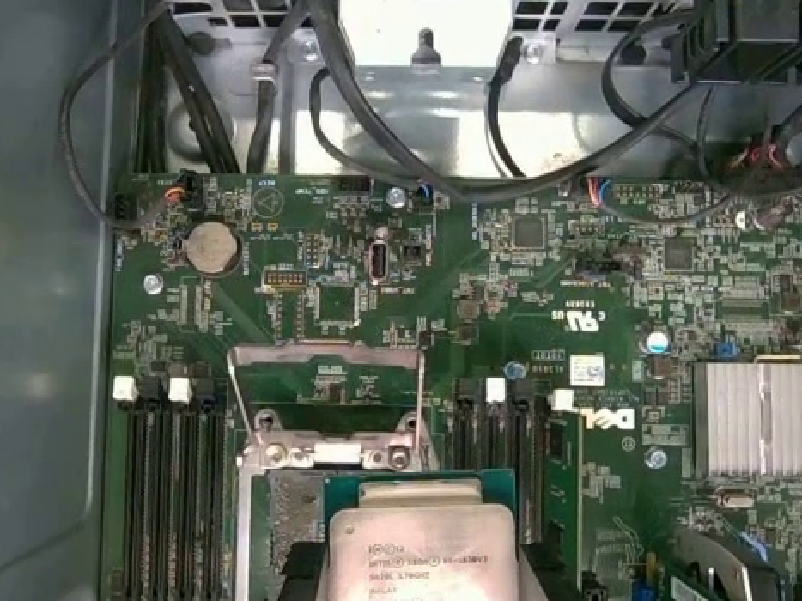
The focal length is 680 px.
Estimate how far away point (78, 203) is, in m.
0.242
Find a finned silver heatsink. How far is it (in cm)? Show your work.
Position in the image: (759, 421)
Edge pixels: (760, 363), (760, 474)
Span in the image = 474 − 363 = 111 px
Actual span ≈ 4.0 cm
Depth = focal length × actual span / span in the image = 680 × 4.0 / 111 = 24.5 cm
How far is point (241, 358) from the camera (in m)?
0.263
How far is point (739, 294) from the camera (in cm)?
26.2
